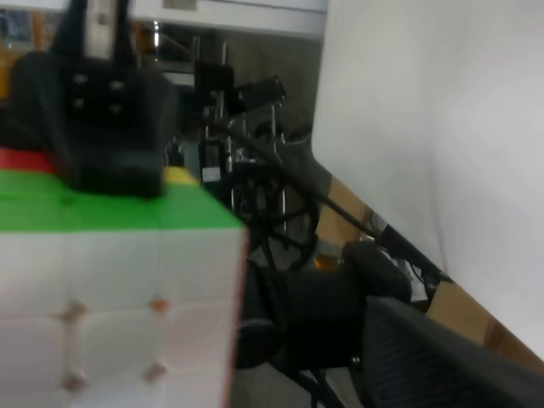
> What distance is the spot at (415,48) from the camera at in m? Tell me briefly.
0.384 m or so.
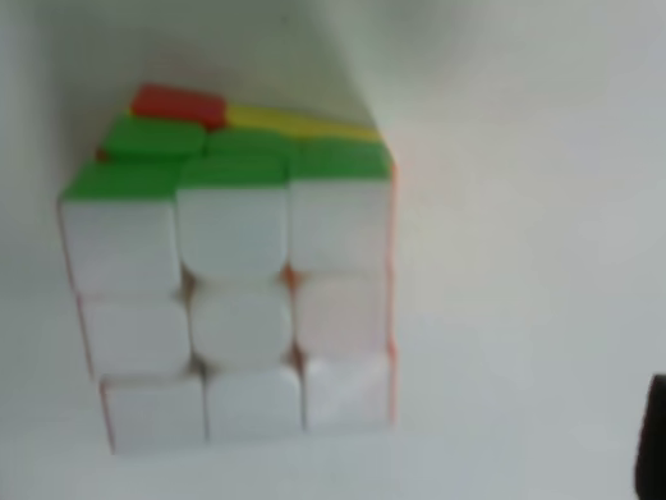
> What distance is the spot at (615,338) from the camera at in m? Tell me briefly.
0.237 m or so.
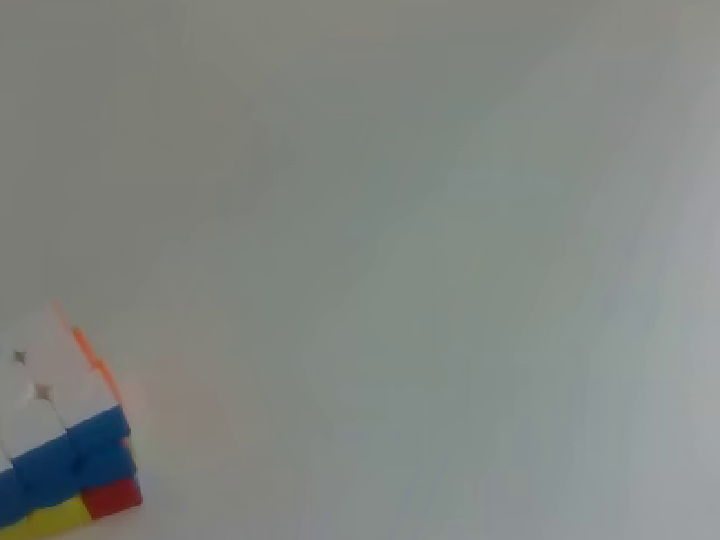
> What distance is the spot at (439,223) from the camera at in m? Tell me briefly.
0.520 m or so.
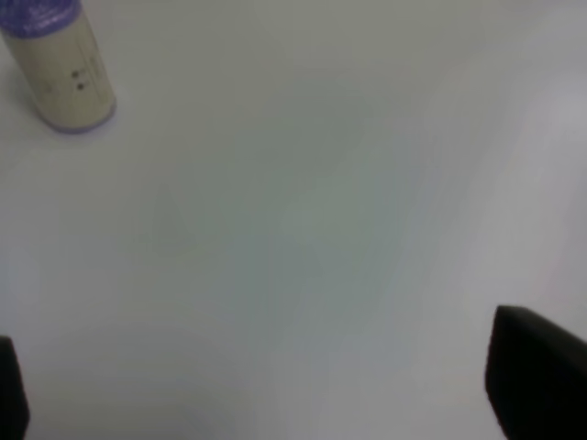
> What distance is the spot at (455,54) from the camera at in m? Tell me briefly.
0.620 m or so.
